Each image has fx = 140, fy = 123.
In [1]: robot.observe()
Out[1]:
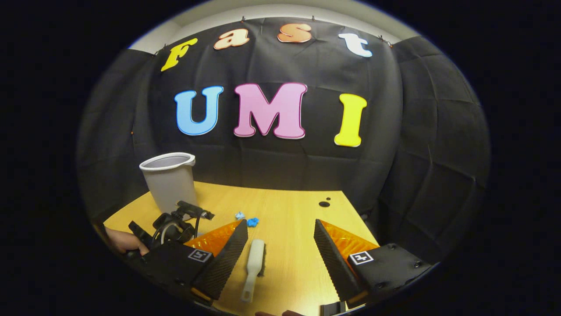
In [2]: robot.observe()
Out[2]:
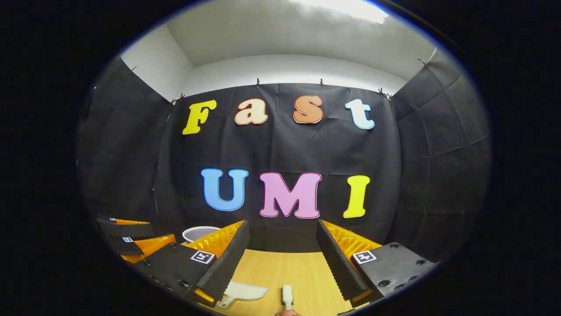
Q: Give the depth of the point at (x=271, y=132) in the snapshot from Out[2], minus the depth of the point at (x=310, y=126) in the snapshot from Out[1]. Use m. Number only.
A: -0.093
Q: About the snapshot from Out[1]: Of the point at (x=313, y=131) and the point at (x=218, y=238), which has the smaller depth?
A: point at (x=218, y=238)
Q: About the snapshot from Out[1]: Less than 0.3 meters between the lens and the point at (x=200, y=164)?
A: nope
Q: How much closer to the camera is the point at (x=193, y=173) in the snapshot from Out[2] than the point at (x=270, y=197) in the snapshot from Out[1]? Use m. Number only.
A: 0.157
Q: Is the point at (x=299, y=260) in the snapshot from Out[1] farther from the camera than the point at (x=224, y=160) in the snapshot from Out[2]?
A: nope
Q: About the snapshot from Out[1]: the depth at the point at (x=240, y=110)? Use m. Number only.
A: 0.606
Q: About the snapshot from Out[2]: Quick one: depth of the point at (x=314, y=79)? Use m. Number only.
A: 0.590
